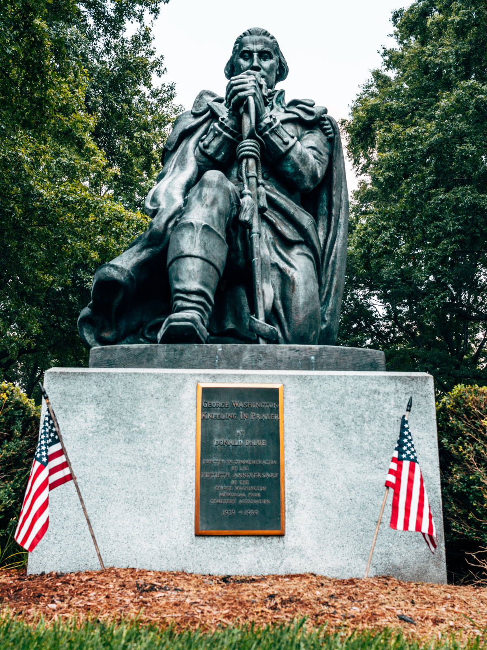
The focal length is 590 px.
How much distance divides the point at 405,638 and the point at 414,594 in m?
0.67

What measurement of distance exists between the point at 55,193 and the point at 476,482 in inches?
446

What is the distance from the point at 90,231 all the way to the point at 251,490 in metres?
11.0

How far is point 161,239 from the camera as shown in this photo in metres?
4.72

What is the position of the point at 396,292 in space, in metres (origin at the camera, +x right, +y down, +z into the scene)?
(4.44, -0.94, 17.06)

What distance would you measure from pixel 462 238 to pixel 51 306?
1118cm

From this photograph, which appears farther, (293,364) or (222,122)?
(222,122)

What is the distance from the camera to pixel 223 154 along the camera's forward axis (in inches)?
213

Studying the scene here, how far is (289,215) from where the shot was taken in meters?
5.31

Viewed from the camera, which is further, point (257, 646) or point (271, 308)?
point (271, 308)

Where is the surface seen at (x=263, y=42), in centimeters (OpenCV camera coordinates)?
(21, -283, 589)

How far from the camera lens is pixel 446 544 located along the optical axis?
15.0 feet

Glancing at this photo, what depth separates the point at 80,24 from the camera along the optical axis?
1803 cm

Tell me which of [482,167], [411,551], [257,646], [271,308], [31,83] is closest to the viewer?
[257,646]

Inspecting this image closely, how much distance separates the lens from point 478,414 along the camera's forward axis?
185 inches

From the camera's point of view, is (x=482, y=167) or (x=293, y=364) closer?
(x=293, y=364)

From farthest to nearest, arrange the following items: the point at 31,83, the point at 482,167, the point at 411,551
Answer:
the point at 482,167, the point at 31,83, the point at 411,551

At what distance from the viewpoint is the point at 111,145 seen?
62.3ft

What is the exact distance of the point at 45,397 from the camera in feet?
11.7

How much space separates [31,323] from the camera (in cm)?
1376

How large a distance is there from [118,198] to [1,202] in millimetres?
5789

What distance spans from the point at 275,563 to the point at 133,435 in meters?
1.19

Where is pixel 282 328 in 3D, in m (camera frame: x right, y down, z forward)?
(0.32, 0.03, 4.84)
